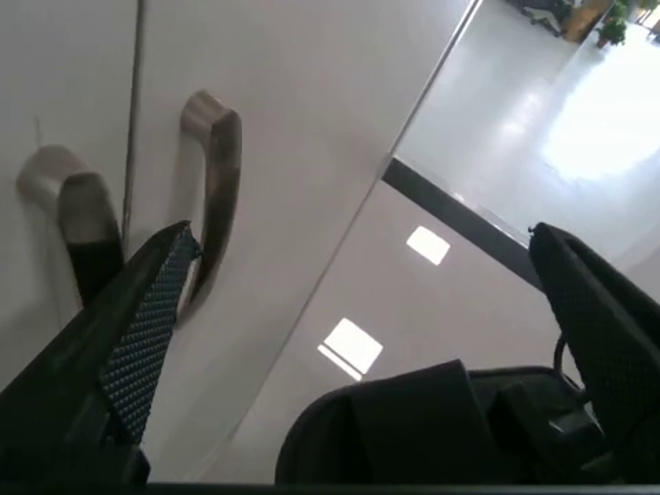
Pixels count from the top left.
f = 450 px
[request] What's the depth of the surface at [76, 47] in this frame? Answer in cm. Return JSON.
[reply] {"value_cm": 6.7}
[request] camera to the handles at [213, 173] distance pls
Answer in cm. Return JSON.
[reply] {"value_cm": 10.2}
[request] Depth reading at the surface at [96, 32]? Answer in cm. Return JSON.
[reply] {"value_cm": 6.8}
[request] The surface at [198, 116] — depth? Answer in cm. Return JSON.
[reply] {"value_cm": 9.5}
